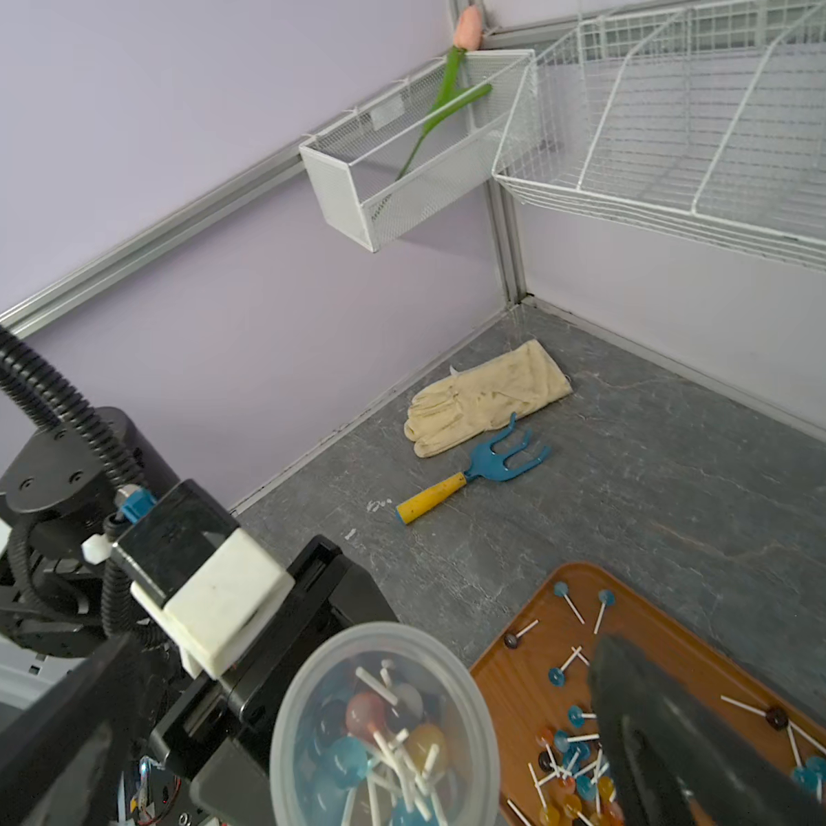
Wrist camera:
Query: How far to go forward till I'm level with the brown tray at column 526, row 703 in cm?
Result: ~21.2 cm.
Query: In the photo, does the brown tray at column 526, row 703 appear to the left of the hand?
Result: No.
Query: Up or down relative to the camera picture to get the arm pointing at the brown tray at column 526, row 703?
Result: Down.
